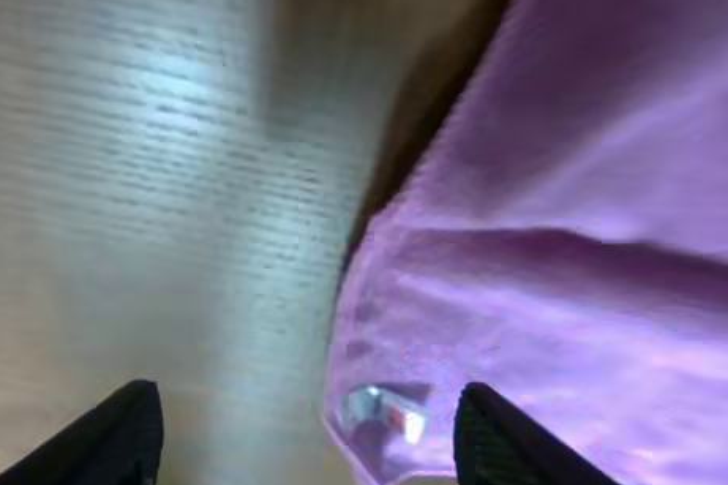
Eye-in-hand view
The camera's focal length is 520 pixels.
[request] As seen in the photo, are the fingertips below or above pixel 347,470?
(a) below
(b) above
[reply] b
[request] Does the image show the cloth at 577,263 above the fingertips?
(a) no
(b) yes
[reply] b
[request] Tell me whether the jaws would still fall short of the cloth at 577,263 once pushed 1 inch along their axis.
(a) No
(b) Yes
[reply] b
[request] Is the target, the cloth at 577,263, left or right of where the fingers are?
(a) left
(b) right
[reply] b
